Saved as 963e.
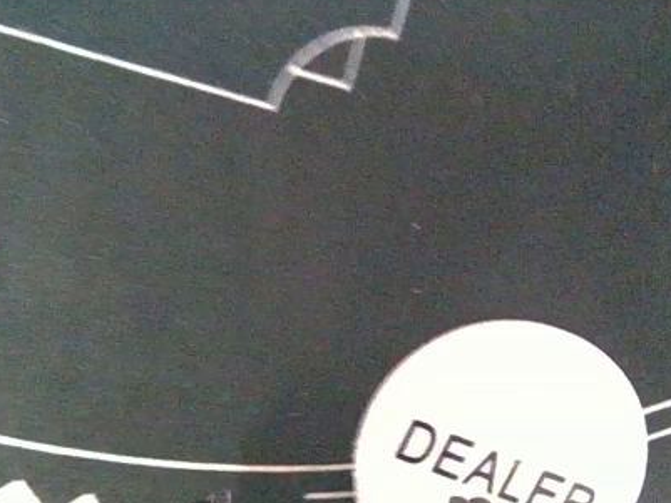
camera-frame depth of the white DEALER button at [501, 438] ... 4.0 in.
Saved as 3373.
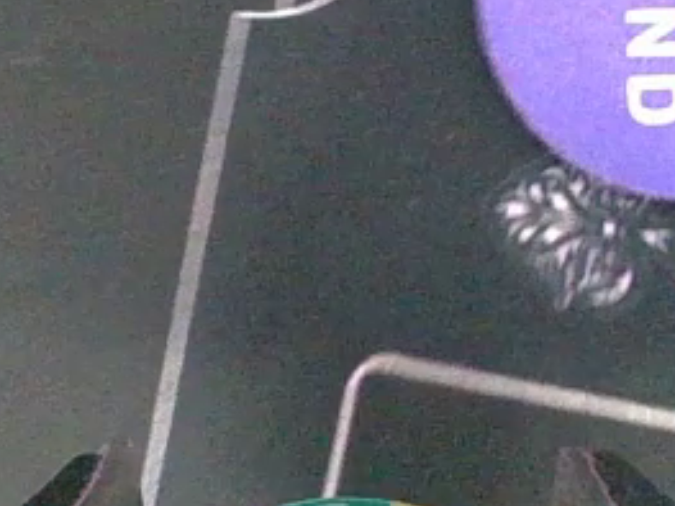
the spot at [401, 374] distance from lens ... 4.6 in.
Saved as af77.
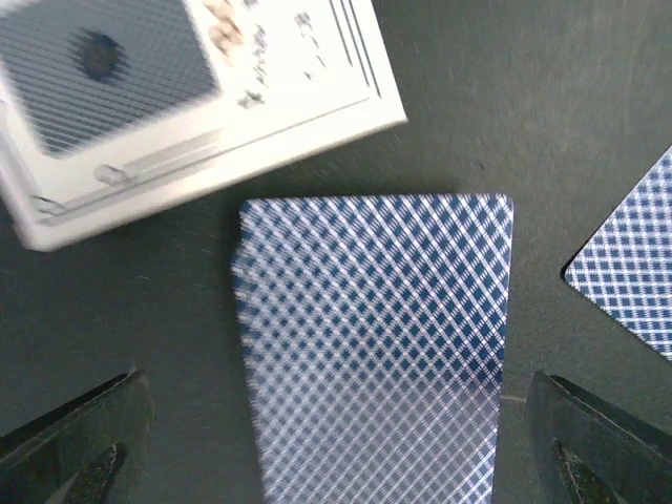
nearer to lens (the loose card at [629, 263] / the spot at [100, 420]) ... The spot at [100, 420].
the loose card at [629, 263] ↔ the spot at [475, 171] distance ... 2.1 in.
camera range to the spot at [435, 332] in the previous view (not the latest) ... 4.6 in.
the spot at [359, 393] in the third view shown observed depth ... 4.2 in.
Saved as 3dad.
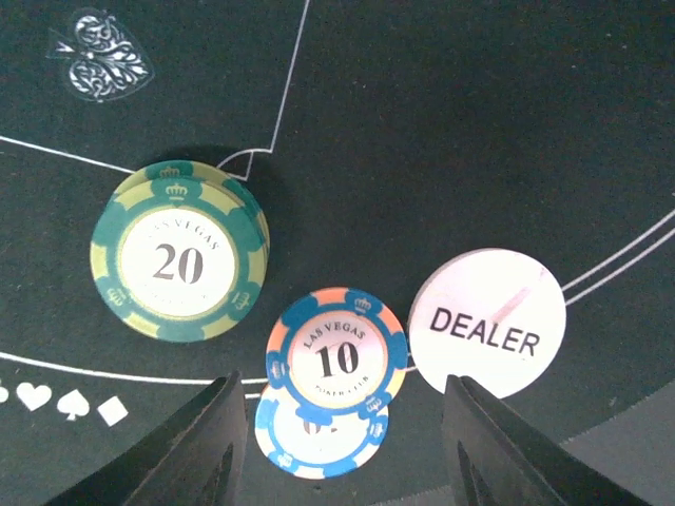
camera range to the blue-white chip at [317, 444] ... 4.8 in.
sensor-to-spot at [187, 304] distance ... 3.8 in.
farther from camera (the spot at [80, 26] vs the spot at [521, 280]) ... The spot at [521, 280].
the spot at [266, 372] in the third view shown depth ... 4.2 in.
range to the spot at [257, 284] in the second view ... 4.6 in.
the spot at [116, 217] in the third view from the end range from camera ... 4.5 in.
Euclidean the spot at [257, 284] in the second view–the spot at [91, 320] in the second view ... 0.8 in.
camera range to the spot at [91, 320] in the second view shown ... 4.6 in.
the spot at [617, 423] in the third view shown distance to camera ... 2.6 in.
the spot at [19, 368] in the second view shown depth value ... 4.6 in.
